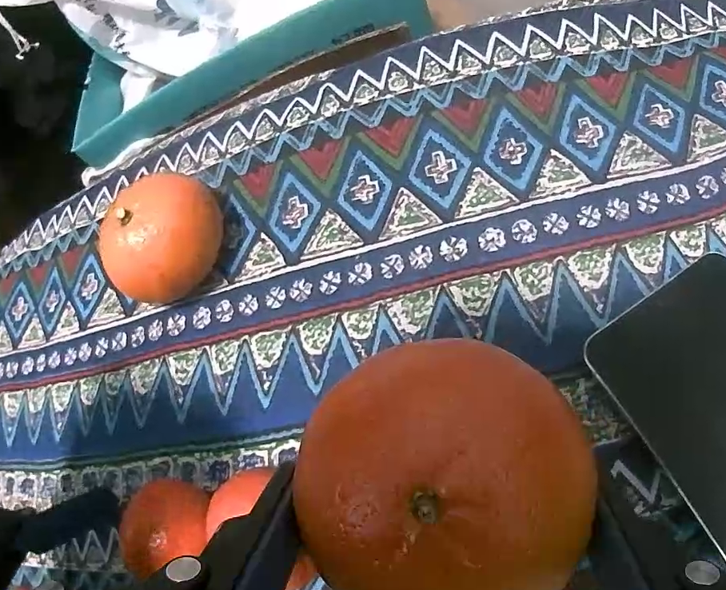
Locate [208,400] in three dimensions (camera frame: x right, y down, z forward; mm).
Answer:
(-74, 47, 220)

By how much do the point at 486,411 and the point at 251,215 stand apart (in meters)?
0.195

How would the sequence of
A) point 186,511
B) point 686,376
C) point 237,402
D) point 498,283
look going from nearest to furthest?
point 686,376
point 186,511
point 498,283
point 237,402

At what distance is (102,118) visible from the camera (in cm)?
45.4

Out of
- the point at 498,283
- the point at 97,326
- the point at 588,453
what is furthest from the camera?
the point at 97,326

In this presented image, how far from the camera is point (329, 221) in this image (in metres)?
0.233

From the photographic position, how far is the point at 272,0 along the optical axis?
0.392m

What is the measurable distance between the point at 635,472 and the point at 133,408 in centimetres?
23.2

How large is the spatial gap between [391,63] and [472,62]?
0.132 ft

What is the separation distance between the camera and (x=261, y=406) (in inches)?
8.25

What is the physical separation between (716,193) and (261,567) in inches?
8.31

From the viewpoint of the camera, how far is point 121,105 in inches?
19.35

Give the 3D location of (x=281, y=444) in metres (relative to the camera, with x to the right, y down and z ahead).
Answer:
(-0.036, 0.061, 0.199)

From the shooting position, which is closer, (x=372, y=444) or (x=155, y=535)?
(x=372, y=444)

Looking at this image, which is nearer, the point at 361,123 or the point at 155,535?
the point at 155,535

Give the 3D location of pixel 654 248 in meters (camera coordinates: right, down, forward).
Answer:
(0.116, -0.022, 0.174)

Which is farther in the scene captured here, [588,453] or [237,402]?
[237,402]

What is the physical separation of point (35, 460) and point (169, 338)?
0.396 feet

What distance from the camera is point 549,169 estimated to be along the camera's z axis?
0.664ft

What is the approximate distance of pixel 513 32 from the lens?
21.4 centimetres

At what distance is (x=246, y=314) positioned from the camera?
231 mm

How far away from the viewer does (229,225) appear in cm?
25.3
